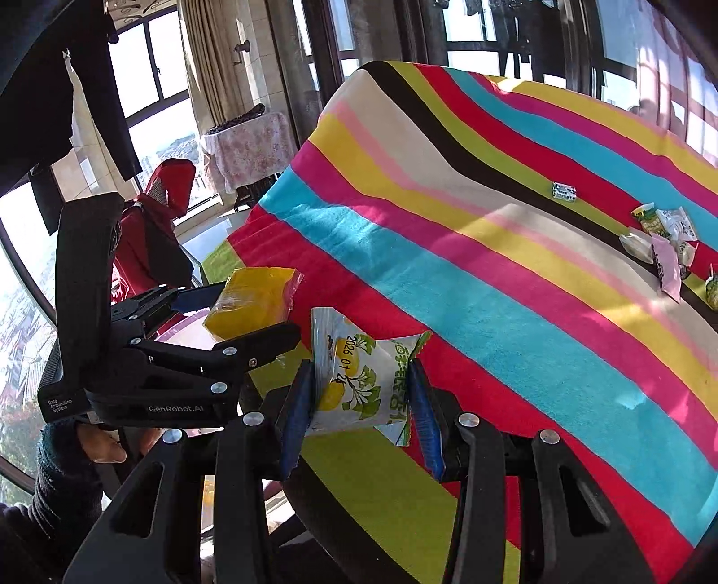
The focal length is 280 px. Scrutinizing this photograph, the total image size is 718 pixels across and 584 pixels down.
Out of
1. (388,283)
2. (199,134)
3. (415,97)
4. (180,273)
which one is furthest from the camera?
(199,134)

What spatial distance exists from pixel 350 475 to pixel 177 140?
9.046 ft

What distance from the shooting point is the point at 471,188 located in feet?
1.051

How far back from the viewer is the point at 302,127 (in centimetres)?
162.5

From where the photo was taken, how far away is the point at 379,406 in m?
0.108

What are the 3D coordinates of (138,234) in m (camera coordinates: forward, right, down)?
(0.567, -0.608, -0.179)

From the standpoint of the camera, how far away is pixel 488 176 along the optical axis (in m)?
0.329

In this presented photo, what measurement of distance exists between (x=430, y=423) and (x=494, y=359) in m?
0.096

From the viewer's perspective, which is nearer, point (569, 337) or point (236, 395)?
point (236, 395)

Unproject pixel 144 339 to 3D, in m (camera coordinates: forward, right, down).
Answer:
(0.119, -0.120, 0.023)

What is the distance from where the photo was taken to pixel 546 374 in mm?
137

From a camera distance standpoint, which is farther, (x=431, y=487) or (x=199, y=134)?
(x=199, y=134)

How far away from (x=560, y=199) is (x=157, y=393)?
442mm

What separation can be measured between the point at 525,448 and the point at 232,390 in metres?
0.110

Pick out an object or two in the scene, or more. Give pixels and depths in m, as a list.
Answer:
- white-green packet (359,382): 0.109 m

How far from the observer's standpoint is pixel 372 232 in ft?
0.881

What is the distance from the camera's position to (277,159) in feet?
5.227

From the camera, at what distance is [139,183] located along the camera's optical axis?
173.5 cm
